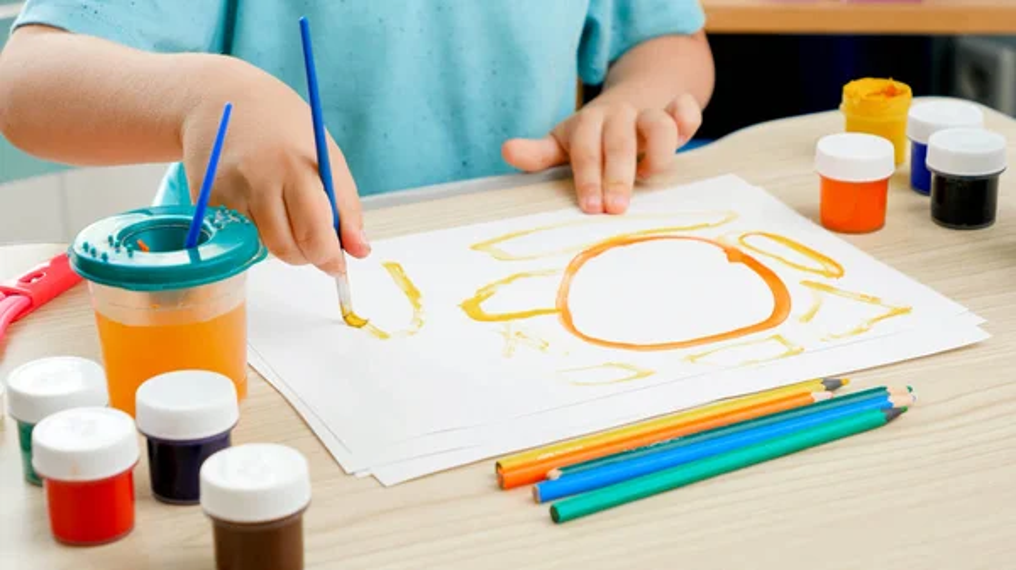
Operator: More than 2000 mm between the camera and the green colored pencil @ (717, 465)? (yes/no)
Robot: no
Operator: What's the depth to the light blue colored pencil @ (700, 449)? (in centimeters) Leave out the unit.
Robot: 79.4
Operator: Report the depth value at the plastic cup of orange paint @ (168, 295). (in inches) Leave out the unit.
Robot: 31.1
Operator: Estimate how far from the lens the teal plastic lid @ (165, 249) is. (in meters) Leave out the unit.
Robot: 0.824
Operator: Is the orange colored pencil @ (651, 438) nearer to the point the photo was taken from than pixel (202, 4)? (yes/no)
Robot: yes
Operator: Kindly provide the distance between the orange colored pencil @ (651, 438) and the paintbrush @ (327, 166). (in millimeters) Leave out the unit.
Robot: 192
